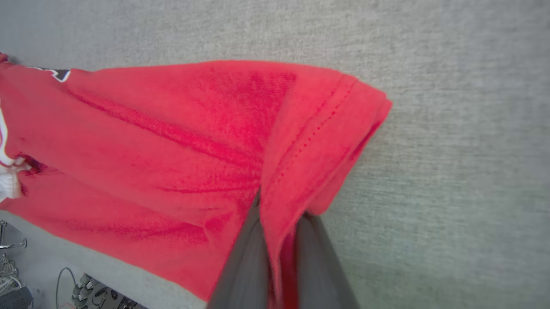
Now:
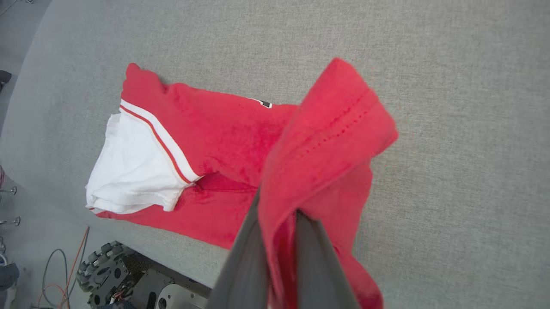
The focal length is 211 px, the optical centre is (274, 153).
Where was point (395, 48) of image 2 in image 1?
out of view
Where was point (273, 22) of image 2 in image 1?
out of view
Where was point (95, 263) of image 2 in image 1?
[88, 286]
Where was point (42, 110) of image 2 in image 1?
out of view
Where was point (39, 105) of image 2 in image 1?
out of view
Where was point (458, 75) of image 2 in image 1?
out of view
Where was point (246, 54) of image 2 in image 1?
out of view
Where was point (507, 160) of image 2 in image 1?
out of view
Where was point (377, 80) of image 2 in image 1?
out of view
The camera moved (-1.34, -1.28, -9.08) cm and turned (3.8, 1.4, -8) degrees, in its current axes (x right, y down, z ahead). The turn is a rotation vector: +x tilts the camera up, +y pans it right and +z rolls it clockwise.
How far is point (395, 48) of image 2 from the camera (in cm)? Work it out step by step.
Match in image 1: out of view, so can't triangulate
Depth by eye ≈ 17.8 cm
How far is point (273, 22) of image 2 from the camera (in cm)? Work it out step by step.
Match in image 1: out of view, so can't triangulate
Depth by eye ≈ 22.0 cm
